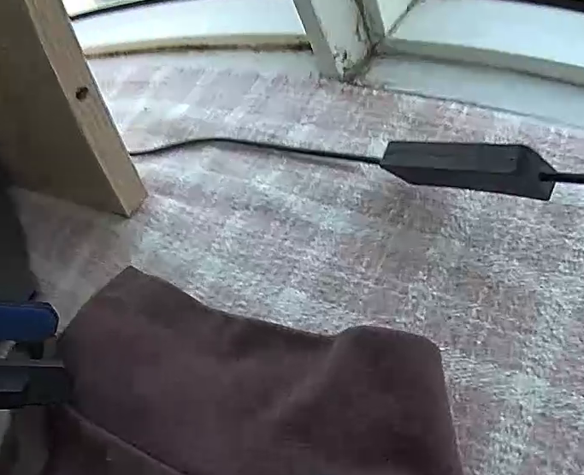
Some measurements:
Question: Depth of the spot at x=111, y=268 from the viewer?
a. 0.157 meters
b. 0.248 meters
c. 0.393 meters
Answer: b

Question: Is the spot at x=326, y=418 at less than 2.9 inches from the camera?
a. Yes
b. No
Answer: b

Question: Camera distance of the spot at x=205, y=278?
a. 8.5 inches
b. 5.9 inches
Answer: a

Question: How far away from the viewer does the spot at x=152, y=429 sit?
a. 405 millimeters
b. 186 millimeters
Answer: b

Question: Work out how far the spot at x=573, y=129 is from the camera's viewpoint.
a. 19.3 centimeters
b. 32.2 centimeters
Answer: a

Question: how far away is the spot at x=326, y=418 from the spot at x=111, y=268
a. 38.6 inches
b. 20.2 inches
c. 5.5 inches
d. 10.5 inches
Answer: c

